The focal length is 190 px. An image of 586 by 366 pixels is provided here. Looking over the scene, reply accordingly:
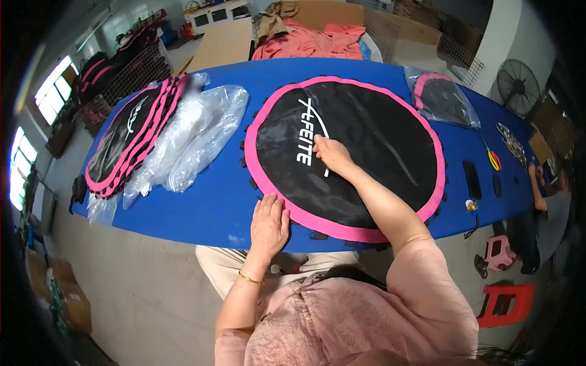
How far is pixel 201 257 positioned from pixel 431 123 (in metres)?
1.048

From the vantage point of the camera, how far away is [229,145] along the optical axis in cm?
58.6

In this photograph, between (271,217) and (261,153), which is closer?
(271,217)

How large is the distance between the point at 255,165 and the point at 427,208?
0.523 m

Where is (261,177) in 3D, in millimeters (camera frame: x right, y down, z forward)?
(-109, -11, 530)

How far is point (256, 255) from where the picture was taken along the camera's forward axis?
0.394 m

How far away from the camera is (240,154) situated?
570mm

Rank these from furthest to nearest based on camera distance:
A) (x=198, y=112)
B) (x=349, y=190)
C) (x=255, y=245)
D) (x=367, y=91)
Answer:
(x=367, y=91) > (x=198, y=112) > (x=349, y=190) > (x=255, y=245)

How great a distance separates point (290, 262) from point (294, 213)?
0.671 m

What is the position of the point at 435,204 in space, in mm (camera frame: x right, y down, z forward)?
(408, 70, 458)

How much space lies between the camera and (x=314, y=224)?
1.510 feet

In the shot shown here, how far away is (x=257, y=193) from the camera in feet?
1.668

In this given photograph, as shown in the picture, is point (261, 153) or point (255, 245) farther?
point (261, 153)

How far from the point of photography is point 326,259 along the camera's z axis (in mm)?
598

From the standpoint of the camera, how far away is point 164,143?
50.0 centimetres

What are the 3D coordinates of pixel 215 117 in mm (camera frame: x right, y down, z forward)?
(-306, -233, 604)

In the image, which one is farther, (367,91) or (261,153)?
(367,91)

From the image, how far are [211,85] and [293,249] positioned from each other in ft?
2.505

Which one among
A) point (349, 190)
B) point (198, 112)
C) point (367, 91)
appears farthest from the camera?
point (367, 91)

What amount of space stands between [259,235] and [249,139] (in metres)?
0.332

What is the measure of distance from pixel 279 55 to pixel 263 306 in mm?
1742

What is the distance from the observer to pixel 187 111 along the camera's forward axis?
55.5 cm

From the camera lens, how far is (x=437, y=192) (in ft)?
1.598
